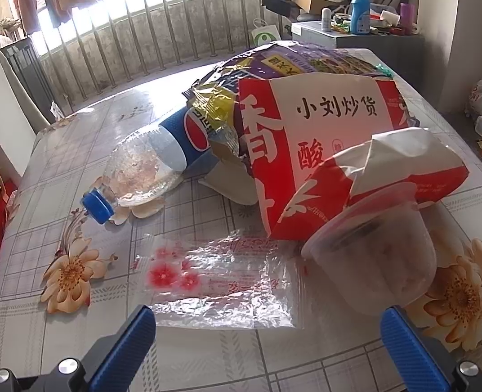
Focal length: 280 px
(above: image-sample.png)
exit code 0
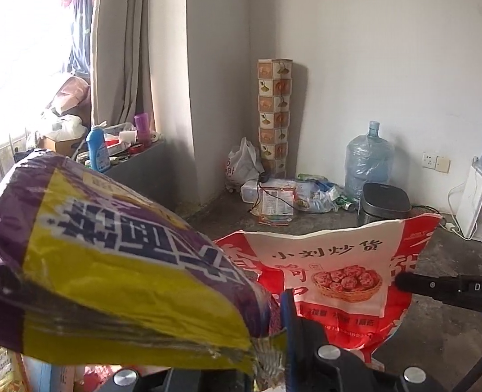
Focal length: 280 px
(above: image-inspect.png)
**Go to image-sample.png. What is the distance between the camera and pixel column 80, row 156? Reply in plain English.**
From the lens, pixel column 80, row 156 is about 37 cm away.

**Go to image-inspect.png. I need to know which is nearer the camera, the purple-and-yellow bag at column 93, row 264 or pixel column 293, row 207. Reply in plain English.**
In the depth comparison of the purple-and-yellow bag at column 93, row 264 and pixel column 293, row 207, the closer one is the purple-and-yellow bag at column 93, row 264.

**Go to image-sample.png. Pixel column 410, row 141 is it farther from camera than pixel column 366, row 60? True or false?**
false

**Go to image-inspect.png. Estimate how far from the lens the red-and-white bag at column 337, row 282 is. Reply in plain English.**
The distance from the camera to the red-and-white bag at column 337, row 282 is 23 cm.

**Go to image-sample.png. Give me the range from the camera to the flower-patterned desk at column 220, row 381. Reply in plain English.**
The flower-patterned desk at column 220, row 381 has a depth from the camera of 14 cm.

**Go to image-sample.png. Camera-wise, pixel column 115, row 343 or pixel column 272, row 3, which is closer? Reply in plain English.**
Between pixel column 115, row 343 and pixel column 272, row 3, the lens is nearest to pixel column 115, row 343.

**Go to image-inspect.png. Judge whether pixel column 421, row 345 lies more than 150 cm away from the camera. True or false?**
false

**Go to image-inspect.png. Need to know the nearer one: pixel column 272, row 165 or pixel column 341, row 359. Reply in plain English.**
The nearer to the camera, of pixel column 272, row 165 and pixel column 341, row 359, is pixel column 341, row 359.

